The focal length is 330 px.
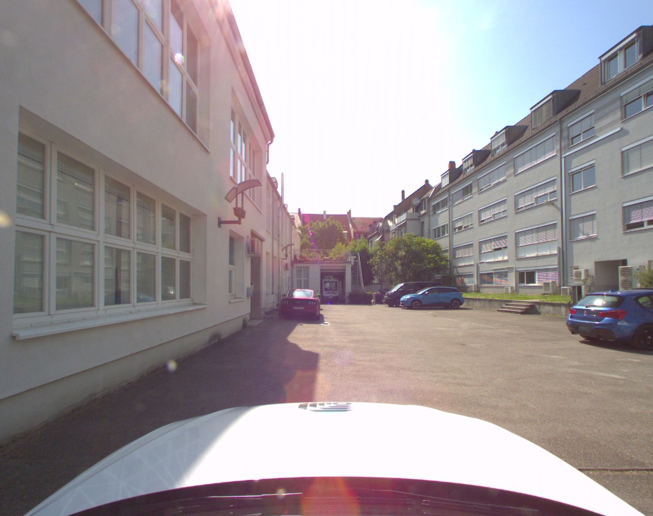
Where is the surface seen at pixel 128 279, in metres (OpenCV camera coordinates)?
(-3.24, 0.35, 5.28)

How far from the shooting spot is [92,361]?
386cm

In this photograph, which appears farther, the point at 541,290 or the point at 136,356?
the point at 541,290

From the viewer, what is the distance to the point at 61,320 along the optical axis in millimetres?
3809

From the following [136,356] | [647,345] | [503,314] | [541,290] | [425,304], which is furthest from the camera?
[541,290]

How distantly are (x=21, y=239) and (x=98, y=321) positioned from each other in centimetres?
156

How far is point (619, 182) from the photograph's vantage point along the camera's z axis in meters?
19.0

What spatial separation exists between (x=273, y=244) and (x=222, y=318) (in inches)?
478

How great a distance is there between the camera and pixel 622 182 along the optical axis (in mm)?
18765

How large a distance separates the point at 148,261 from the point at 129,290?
0.85 metres

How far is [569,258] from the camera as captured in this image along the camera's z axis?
21939 millimetres

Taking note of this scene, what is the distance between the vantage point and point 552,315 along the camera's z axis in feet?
53.1

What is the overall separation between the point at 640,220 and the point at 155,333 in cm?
2318

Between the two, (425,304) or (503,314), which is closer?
(503,314)

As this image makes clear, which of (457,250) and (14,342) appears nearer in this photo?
(14,342)

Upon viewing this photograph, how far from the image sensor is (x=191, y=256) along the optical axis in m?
7.65

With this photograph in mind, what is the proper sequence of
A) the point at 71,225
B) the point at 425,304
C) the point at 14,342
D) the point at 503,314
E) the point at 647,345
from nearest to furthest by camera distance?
1. the point at 14,342
2. the point at 71,225
3. the point at 647,345
4. the point at 503,314
5. the point at 425,304

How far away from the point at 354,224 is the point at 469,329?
68444mm

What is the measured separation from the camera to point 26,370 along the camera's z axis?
299 centimetres

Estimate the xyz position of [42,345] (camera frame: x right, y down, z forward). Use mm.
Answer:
(-2870, 876, 3193)

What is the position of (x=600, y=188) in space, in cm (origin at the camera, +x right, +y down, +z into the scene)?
(1621, -404, 2006)

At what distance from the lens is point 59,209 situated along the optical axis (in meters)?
3.95

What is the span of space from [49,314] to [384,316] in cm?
1436
